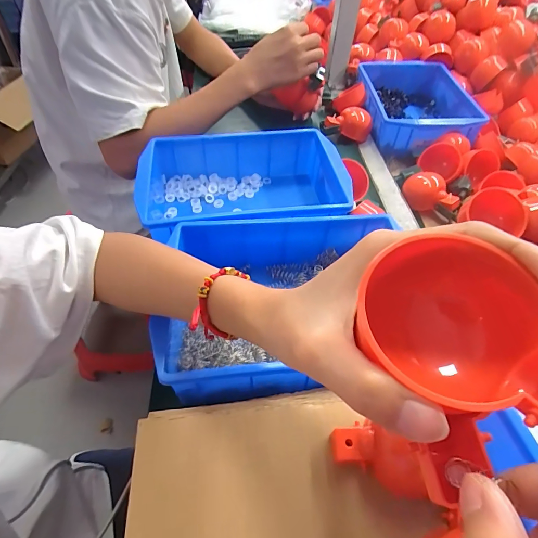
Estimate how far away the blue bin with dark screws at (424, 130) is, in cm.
68.7
